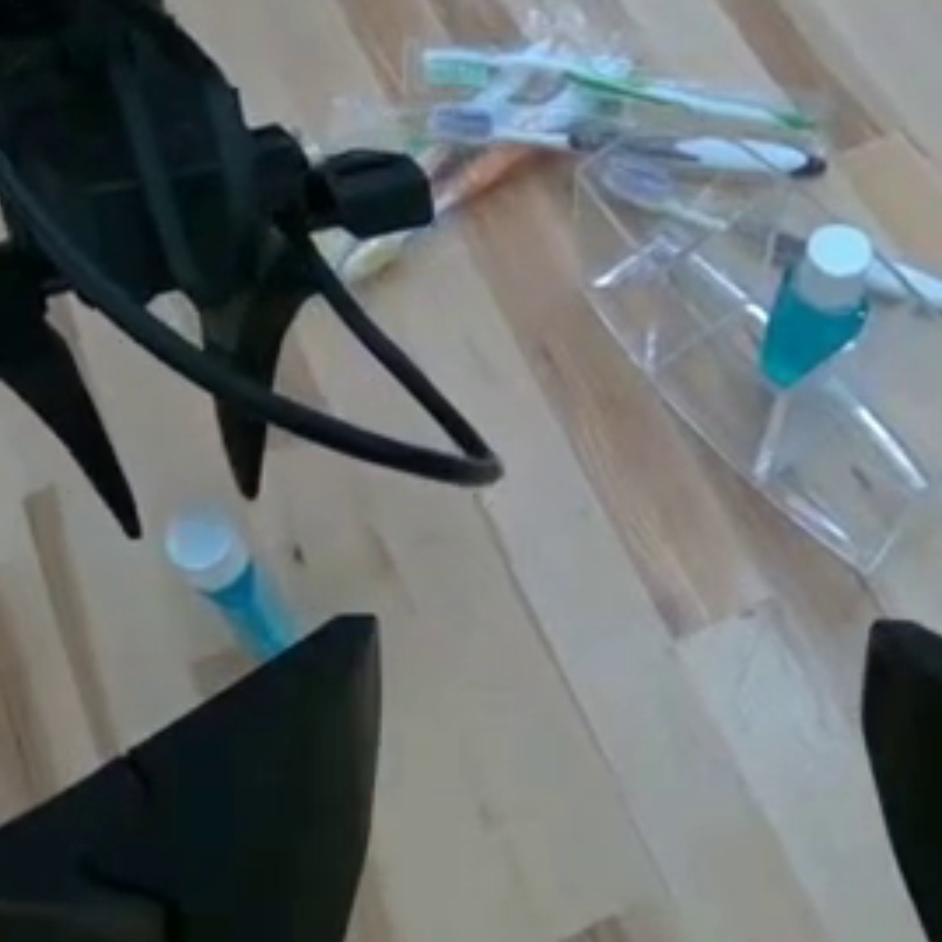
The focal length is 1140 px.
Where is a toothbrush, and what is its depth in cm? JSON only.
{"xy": [635, 183], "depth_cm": 52.8}
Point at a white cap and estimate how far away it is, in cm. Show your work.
Location: (208, 555)
Opposite edges: (175, 517), (237, 579)
Apparent size = sqrt((237 - 175)^2 + (579 - 517)^2) = 88 px
Actual size: about 2.9 cm
Distance from the camera = focal length * actual size / apparent size = 1140 * 2.9 / 88 = 37.6 cm
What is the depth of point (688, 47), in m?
0.569
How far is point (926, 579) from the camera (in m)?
0.449
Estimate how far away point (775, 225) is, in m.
0.521
